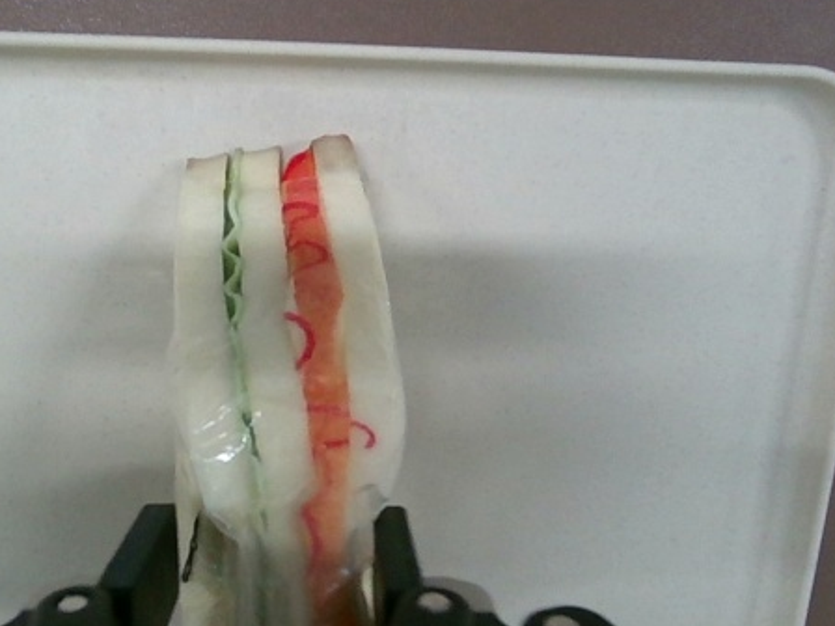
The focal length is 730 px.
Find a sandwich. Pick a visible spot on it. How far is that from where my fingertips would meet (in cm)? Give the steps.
Where the fingertips would meet: at (277, 541), depth ≈ 16.3 cm
Sandwich: at (280, 414), depth ≈ 15.1 cm
Ahead = object depth - fingertip depth = 15.1 - 16.3 = -1.2 cm
Right of the fingertips ≈ 0.2 cm
Down from the fingertips ≈ -3.1 cm
Total distance = √(ahead² + right² + down²) = √((-1.2)² + 0.2² + (-3.1)²) = 3.3 cm
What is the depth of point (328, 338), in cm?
15.5
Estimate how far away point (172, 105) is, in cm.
19.5
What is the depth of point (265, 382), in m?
0.15
